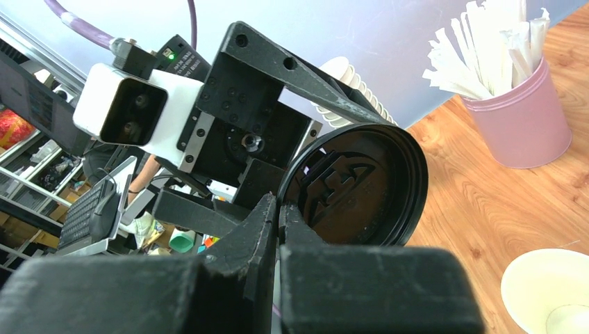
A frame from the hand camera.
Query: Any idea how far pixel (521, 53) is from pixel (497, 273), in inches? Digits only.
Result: 11.3
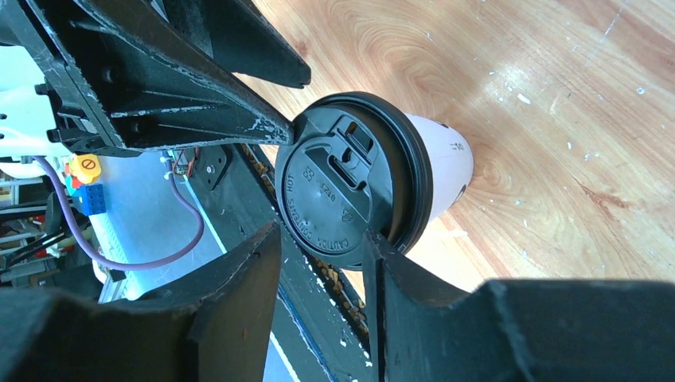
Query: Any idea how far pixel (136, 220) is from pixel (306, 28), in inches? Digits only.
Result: 20.5
